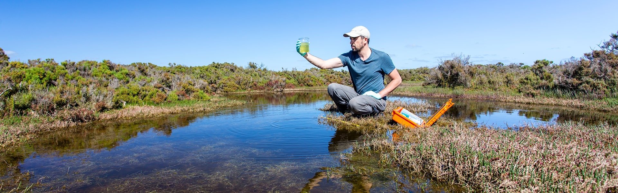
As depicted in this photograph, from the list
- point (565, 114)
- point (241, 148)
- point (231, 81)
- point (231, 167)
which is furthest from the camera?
point (231, 81)

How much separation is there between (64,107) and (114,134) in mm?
3638

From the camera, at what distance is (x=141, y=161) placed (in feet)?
14.5

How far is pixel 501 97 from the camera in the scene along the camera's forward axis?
670 inches

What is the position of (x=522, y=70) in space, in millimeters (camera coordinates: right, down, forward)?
(25709, -3163, 38594)

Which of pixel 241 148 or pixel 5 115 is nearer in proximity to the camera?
pixel 241 148

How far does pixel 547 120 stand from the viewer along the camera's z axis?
9.20m

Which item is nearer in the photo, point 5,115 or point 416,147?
point 416,147

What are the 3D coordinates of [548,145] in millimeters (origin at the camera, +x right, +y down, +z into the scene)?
(2668, 547, 3564)

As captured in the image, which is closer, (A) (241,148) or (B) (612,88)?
(A) (241,148)

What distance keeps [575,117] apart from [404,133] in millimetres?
7839

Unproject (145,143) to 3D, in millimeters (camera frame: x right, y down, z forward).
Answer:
(-2950, 842, 5758)

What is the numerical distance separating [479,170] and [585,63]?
16.6m

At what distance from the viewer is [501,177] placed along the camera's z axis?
3014mm

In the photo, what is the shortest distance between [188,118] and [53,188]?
615cm

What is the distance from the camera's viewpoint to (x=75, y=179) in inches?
146

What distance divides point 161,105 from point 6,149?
7.14 m

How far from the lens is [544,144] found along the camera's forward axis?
3672 millimetres

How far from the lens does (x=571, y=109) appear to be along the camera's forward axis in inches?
477

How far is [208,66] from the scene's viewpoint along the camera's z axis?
4591 centimetres

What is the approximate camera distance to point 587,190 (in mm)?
2535

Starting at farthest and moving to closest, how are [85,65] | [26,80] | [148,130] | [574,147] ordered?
[85,65], [26,80], [148,130], [574,147]

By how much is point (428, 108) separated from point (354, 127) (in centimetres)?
617
